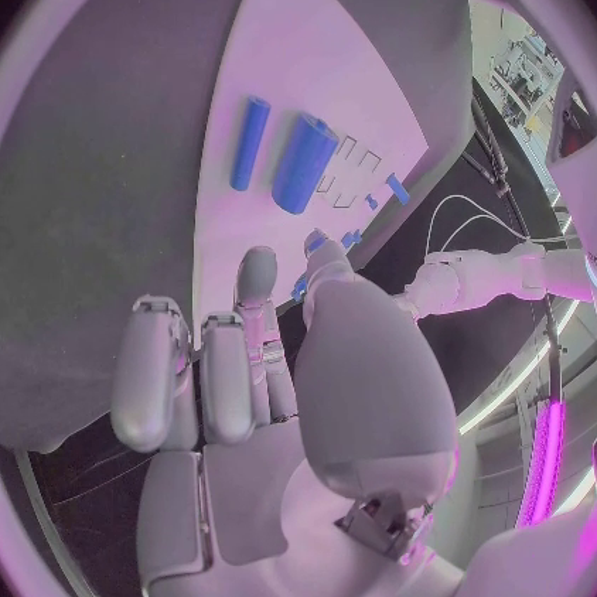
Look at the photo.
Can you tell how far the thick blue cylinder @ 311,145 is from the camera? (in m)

0.110

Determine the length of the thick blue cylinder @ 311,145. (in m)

0.063

